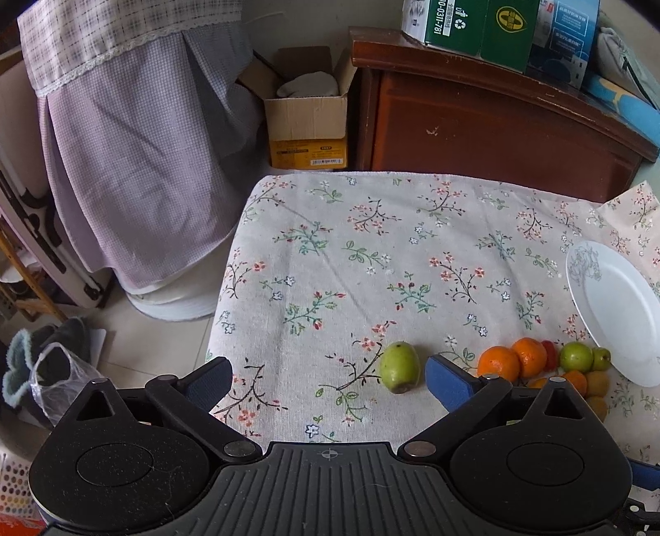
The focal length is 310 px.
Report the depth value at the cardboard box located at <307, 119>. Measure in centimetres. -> 42 cm
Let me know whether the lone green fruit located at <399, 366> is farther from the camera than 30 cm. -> no
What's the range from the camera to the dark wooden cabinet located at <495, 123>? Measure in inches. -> 11 in
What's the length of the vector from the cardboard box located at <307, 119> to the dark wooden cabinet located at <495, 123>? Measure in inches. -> 11 in
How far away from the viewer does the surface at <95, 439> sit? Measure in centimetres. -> 5 cm
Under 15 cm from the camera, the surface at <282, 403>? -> no
